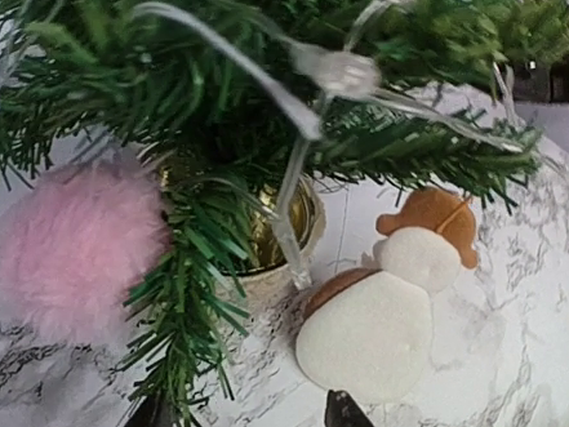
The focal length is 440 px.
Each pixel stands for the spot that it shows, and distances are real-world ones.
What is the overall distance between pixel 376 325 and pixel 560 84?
0.194 meters

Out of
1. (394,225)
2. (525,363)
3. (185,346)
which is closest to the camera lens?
(185,346)

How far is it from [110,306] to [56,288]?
15mm

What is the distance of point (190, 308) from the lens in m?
0.112

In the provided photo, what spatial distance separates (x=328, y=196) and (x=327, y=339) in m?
0.133

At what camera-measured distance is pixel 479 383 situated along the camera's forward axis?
0.258m

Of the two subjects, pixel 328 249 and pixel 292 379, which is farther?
pixel 328 249

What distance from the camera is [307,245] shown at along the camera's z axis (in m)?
0.210

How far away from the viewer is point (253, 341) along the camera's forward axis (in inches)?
9.48

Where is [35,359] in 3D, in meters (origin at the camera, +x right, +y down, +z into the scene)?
(-0.129, 0.079, 0.194)

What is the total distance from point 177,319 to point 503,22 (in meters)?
0.113

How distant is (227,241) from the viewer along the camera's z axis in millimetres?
118

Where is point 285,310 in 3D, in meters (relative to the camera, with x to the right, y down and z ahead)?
(0.001, 0.059, 0.261)

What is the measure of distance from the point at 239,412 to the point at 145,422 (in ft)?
0.484

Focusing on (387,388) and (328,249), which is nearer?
(387,388)

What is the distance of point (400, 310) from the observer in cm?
22.6

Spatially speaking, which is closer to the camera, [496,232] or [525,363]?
[525,363]

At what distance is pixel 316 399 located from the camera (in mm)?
227

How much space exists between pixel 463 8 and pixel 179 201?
0.092 metres

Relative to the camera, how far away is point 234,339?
0.779 feet

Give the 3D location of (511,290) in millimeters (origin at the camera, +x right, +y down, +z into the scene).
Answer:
(187, 65, 323)

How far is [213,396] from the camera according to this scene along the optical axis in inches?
8.37

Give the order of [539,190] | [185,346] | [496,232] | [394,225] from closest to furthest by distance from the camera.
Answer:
[185,346], [394,225], [496,232], [539,190]
